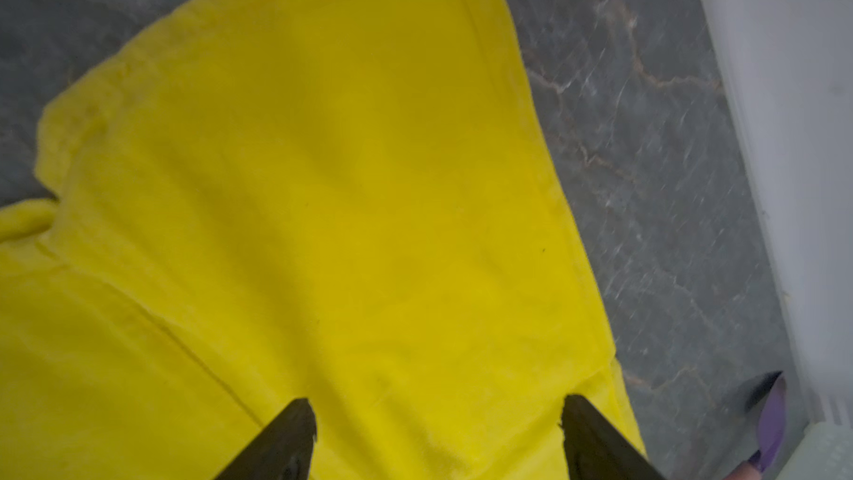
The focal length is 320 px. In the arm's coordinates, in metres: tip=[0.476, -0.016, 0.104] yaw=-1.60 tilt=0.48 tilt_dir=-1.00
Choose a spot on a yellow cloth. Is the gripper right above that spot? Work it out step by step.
Yellow cloth: pixel (308, 229)
Going straight down, the gripper lands at: (368, 305)
Error right in the image ~ -0.027 m
Error up in the image ~ 0.041 m
Image right, in the arm's axes = (cos(yaw), sin(yaw)) = (cos(-1.60), sin(-1.60)) = (-0.029, -1.000)
Image up, in the arm's axes = (-sin(yaw), cos(yaw)) = (1.000, -0.029)
Move = error right * image right + error up * image up = -0.027 * (-0.029, -1.000) + 0.041 * (1.000, -0.029) = (0.042, 0.026) m
New position = tip + move = (0.476, -0.016) + (0.042, 0.026) = (0.518, 0.010) m
Distance to move = sqrt(0.042**2 + 0.026**2) = 0.049 m
Lined up (within 0.02 m)? 0.049 >= 0.02, so no
